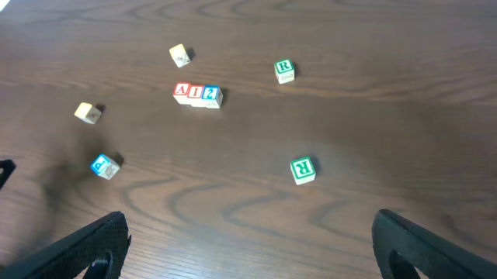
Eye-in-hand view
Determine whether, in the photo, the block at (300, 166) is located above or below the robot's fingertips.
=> In the photo, the block at (300, 166) is above the robot's fingertips.
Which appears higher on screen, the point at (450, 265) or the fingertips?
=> In the 2D image, the fingertips appear higher than the point at (450, 265).
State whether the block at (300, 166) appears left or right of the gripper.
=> I'm going with right.
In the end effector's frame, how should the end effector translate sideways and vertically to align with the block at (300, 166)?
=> The gripper should go 8.0 centimeters to the right and 12.4 centimeters down.
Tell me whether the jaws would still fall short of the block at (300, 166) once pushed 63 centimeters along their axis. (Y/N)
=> N
